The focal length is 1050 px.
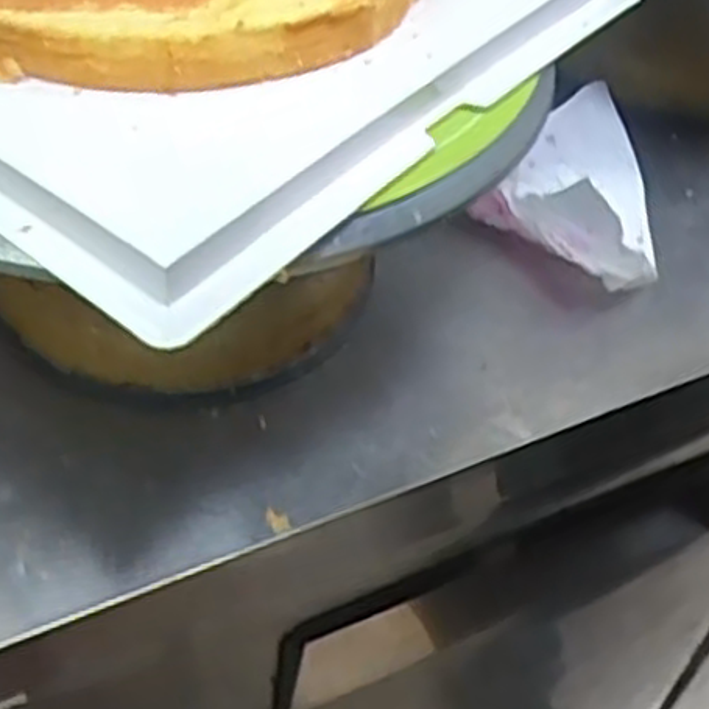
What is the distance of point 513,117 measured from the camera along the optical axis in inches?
14.26

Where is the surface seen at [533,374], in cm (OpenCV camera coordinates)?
(8.0, 0.9, 47.7)

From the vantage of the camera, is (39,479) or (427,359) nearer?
(39,479)

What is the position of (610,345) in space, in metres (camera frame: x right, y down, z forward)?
(0.118, -0.005, 0.494)

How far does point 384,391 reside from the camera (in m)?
0.45

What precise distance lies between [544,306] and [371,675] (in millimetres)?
233

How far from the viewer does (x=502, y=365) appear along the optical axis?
0.48m

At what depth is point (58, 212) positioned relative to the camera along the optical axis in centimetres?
29.7

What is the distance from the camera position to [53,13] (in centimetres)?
30.9

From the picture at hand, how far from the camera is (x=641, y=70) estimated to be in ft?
1.98

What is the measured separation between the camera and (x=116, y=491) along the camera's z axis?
406 millimetres

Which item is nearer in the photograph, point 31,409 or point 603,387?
point 31,409

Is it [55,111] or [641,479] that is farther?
[641,479]

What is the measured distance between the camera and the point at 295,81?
1.100 feet

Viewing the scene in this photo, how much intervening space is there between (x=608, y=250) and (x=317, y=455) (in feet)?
0.53

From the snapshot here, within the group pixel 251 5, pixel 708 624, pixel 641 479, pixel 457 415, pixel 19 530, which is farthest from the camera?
pixel 708 624

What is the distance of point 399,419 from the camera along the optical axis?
1.463 ft

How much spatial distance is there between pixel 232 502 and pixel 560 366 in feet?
0.55

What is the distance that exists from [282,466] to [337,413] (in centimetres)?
3.7

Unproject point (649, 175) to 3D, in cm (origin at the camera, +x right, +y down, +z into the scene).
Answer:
(15.6, -9.5, 56.1)

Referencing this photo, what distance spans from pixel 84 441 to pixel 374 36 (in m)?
0.20

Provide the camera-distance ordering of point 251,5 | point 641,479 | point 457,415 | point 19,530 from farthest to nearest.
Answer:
1. point 641,479
2. point 457,415
3. point 19,530
4. point 251,5

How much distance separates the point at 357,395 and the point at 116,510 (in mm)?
116
